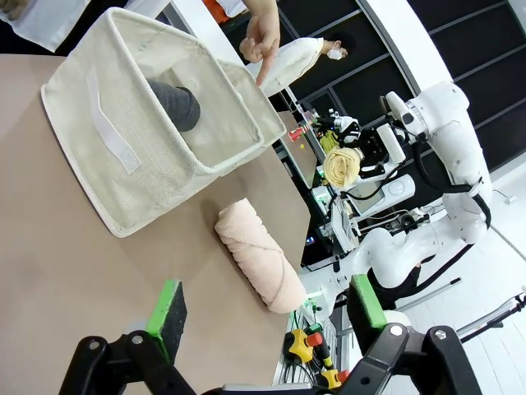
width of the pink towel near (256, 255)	75 mm
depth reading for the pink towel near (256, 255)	482 mm
